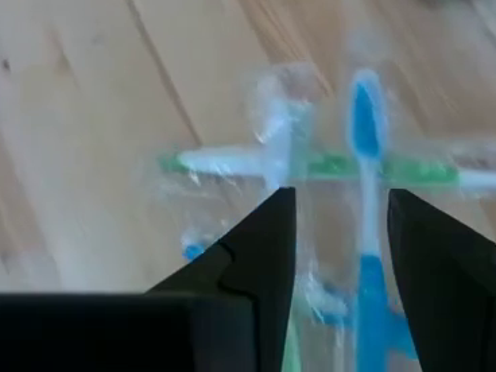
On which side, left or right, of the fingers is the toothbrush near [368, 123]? right
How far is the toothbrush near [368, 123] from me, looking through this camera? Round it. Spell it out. seventeen centimetres
